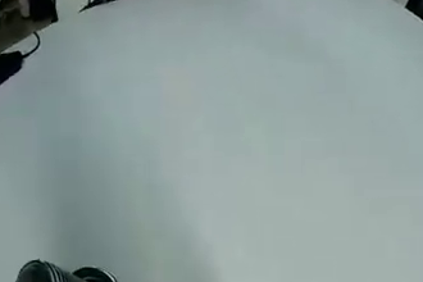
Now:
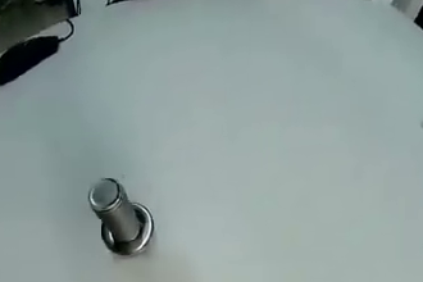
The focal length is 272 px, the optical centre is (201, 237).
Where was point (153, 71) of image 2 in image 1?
[126, 80]
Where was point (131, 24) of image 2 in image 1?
[104, 29]
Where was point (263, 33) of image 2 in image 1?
[257, 27]
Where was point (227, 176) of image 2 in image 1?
[224, 215]
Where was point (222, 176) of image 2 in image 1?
[217, 216]
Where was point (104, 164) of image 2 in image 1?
[66, 208]
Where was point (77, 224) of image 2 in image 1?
out of view
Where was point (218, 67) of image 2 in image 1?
[206, 69]
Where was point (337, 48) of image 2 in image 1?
[342, 39]
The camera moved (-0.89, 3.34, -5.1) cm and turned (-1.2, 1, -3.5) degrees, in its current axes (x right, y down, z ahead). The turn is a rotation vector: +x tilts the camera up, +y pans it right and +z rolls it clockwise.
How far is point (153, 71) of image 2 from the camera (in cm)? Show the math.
Same point in image 1: (126, 80)
Lens distortion: too large to triangulate
Depth by eye: about 25.5 cm
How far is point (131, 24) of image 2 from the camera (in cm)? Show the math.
Same point in image 1: (104, 29)
Lens distortion: too large to triangulate
Depth by eye: about 29.7 cm
